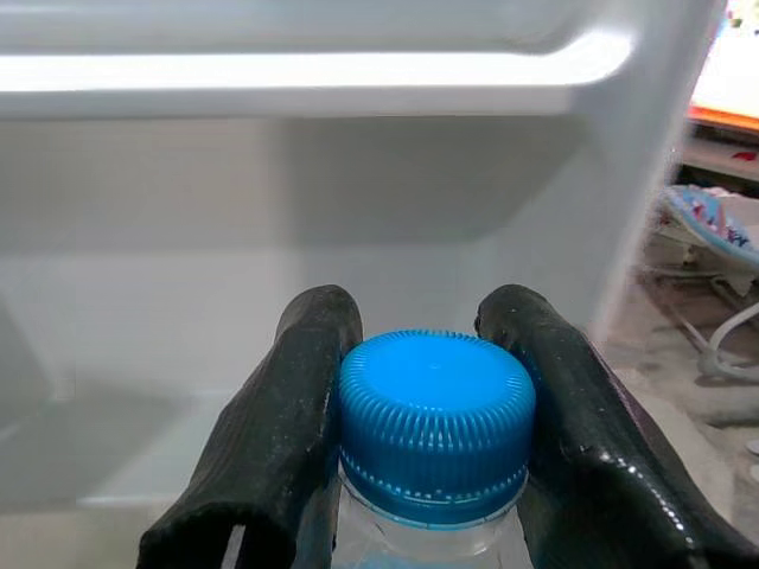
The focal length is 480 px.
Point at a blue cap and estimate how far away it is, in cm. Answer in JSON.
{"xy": [439, 403], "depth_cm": 6.2}
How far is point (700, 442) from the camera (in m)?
1.009
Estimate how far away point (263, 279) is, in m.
0.249
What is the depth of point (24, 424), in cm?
28.8
